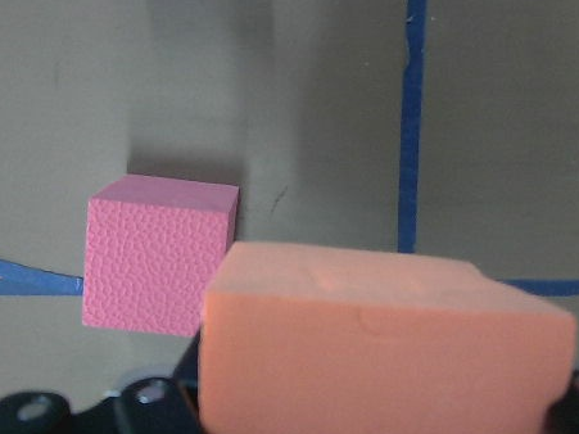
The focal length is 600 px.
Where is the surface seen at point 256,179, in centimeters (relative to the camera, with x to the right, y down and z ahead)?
(-1.7, -2.0, 31.4)

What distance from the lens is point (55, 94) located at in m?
0.302

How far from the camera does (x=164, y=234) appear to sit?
0.260m

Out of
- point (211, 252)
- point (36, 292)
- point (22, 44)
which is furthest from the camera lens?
point (36, 292)

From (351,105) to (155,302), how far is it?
13.6 cm

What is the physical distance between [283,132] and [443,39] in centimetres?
9.4

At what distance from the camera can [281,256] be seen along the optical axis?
127 mm

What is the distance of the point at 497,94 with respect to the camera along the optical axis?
30.4cm

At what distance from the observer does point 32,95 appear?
0.991ft

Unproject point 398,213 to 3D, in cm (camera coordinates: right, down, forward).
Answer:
(5.8, -0.2, 32.1)

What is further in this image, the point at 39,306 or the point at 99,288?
the point at 39,306

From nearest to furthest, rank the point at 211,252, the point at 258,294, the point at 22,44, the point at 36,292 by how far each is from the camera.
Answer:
1. the point at 258,294
2. the point at 211,252
3. the point at 22,44
4. the point at 36,292

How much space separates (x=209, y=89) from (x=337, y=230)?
100 mm

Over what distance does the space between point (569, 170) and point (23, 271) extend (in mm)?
296

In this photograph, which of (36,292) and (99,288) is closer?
(99,288)

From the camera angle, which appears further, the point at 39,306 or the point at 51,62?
the point at 39,306

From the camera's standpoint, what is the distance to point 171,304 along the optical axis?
0.267 metres

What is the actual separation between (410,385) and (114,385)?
0.289 metres

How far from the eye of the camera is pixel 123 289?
0.265 metres

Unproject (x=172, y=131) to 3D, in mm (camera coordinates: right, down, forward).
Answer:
(-60, -44, 307)

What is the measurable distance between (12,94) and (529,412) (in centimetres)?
28.4

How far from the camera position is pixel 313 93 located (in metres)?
0.303

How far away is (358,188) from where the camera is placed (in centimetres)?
31.7
